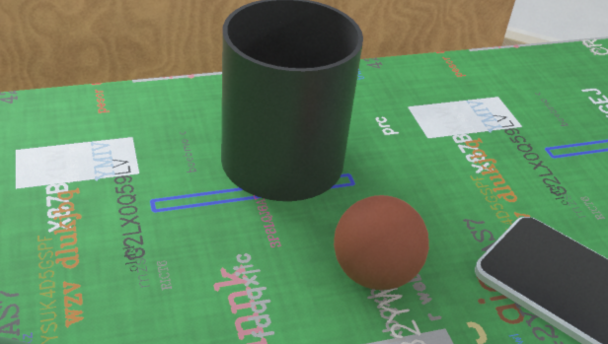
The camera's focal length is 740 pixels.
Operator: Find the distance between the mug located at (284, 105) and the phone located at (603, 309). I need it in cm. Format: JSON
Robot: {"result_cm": 22.9}
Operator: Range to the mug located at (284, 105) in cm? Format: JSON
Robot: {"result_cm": 45.5}
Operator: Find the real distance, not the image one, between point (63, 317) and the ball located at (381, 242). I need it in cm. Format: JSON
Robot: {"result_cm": 18.7}
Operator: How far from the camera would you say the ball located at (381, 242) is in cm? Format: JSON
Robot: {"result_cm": 41.8}
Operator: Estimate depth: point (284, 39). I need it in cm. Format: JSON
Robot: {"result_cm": 52.3}
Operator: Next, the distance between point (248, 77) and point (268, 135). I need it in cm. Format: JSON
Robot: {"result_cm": 4.2}
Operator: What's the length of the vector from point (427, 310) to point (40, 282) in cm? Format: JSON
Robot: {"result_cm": 23.3}
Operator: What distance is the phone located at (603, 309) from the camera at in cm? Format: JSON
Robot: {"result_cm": 44.8}
